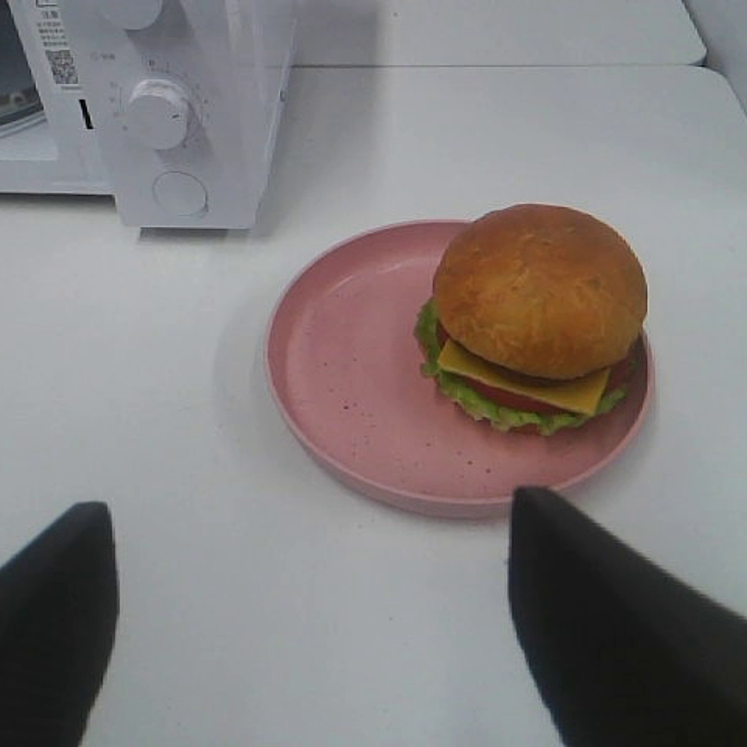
Are my fingertips within 43 cm of the burger at (536, 312)? Yes or no?
Yes.
Tell the distance of the fingers tips to the pink speckled plate at (349, 375). Reply in plain English.
Distance from the fingertips to the pink speckled plate at (349, 375): 34.1 cm.
